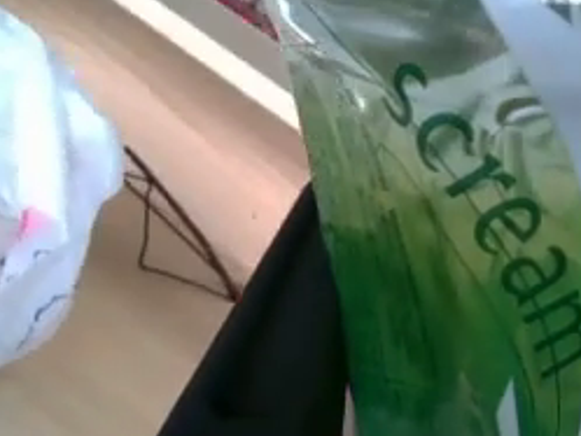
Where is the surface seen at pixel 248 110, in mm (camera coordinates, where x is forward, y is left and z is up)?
(649, 31, 88)

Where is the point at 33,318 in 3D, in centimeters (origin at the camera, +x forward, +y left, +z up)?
(39.2, 11.6, -4.7)

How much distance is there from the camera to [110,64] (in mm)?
700

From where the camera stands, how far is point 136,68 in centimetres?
68.9

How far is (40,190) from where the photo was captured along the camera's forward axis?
453 mm

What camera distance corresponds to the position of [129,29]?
0.685 metres

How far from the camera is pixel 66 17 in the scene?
71.2 cm

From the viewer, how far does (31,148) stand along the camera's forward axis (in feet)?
1.500

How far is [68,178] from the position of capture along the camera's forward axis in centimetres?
44.1

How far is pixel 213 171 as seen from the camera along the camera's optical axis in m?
0.671

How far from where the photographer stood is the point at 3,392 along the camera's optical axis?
427 mm
